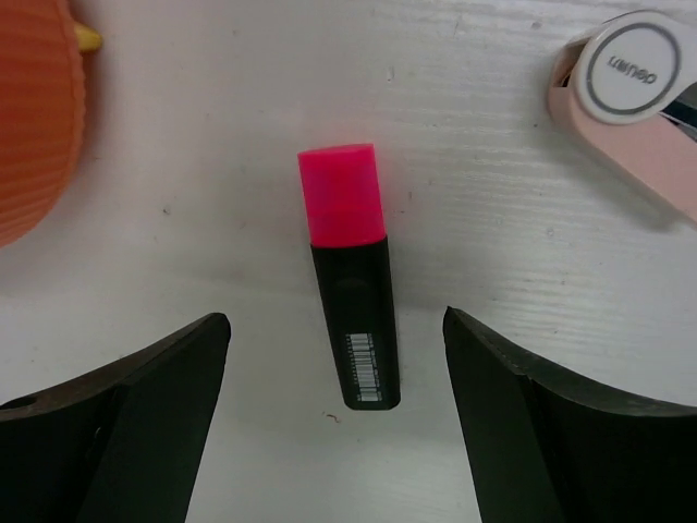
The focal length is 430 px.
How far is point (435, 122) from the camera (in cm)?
14.2
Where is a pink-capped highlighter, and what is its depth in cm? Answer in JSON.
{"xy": [340, 174], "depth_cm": 13.7}
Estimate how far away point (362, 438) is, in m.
0.195
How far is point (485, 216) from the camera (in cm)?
15.0
